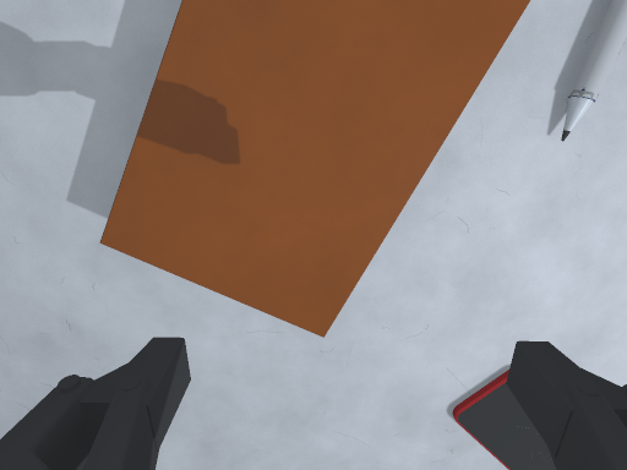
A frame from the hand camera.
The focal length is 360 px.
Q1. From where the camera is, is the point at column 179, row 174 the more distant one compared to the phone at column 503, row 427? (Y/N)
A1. N

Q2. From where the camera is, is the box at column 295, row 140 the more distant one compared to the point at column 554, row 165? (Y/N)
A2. N

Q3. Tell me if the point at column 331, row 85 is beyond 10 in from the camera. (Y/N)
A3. N

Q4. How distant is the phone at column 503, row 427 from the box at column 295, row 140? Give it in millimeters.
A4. 312 mm

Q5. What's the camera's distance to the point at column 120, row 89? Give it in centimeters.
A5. 22.5 cm

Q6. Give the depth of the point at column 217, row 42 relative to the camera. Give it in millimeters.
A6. 181 mm

